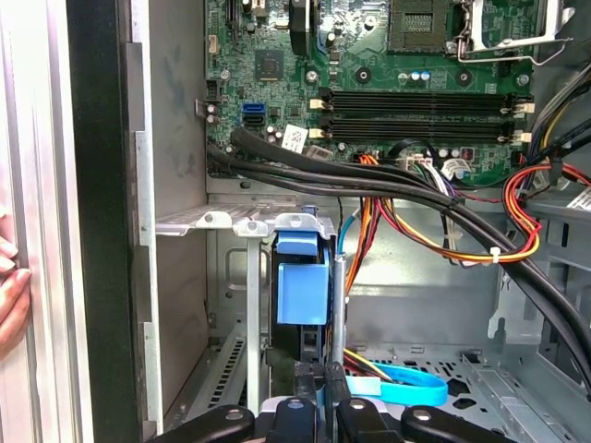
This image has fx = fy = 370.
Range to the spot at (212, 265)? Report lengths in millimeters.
About 316 mm.
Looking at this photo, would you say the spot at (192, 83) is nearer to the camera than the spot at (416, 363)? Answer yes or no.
Yes.
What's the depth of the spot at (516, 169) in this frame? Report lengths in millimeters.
About 281 mm.
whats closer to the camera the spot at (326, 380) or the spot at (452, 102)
The spot at (326, 380).
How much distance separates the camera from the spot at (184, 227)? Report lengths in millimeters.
About 161 mm.
